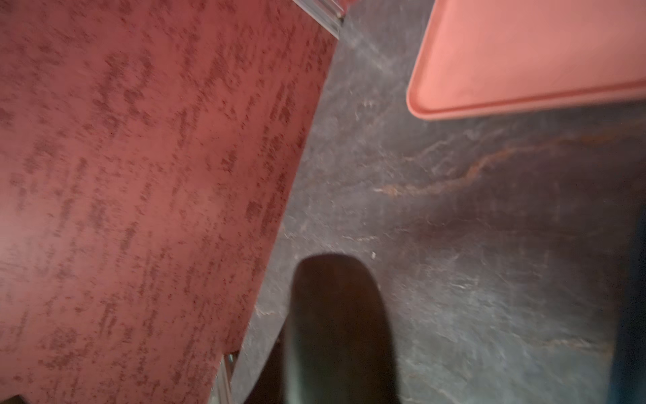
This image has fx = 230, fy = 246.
Prompt: At what distance from the camera does point (95, 284) appear?
Response: Around 36.8 centimetres.

Prompt: Work out how far point (150, 389) is from the camera's viewpoint.
Response: Close to 43.7 centimetres.

Prompt: Do you think point (192, 241) or point (126, 213) is closer to the camera?
Response: The nearer one is point (126, 213).

Prompt: Please compare point (353, 369) and point (197, 140) and say which is nearer to the camera.
Response: Point (353, 369) is closer.

Prompt: What distance separates point (197, 140) from point (126, 213)?
Response: My estimate is 16.0 centimetres.

Prompt: For this image, determine the depth of point (120, 234).
Response: The camera is 37.4 centimetres from point (120, 234).

